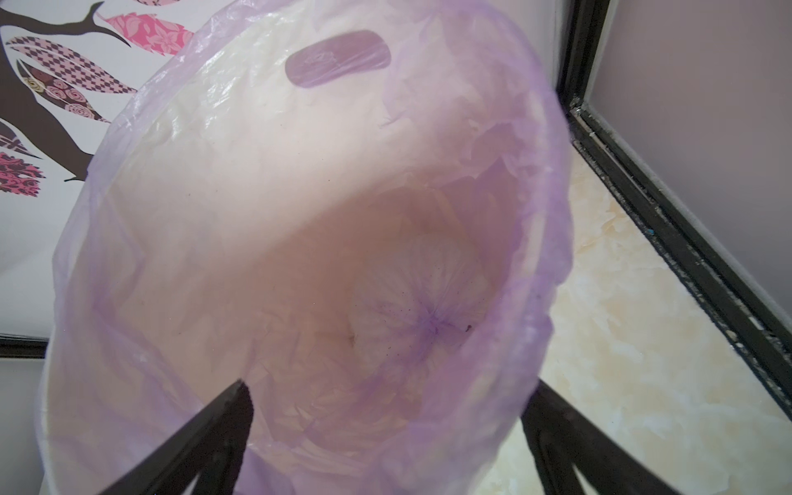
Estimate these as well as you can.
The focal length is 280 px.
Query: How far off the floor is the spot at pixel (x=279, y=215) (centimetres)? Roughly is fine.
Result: Its height is 21 cm.
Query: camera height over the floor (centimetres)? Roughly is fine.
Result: The camera is at 37 cm.
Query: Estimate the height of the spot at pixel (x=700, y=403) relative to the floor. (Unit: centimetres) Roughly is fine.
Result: It's 0 cm up.
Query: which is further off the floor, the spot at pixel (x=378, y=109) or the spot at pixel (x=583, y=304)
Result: The spot at pixel (x=378, y=109) is higher.
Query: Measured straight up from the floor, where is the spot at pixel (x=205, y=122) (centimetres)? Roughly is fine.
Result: It's 29 cm up.
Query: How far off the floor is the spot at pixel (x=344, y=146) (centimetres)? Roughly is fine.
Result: Its height is 22 cm.
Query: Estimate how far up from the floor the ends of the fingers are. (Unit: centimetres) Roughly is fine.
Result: I'd estimate 27 cm.
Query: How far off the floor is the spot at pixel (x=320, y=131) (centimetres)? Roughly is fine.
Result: It's 24 cm up.
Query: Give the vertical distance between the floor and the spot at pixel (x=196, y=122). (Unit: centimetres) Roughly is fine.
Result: It's 29 cm up.
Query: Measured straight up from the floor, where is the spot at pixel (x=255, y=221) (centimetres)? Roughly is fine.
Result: Its height is 22 cm.
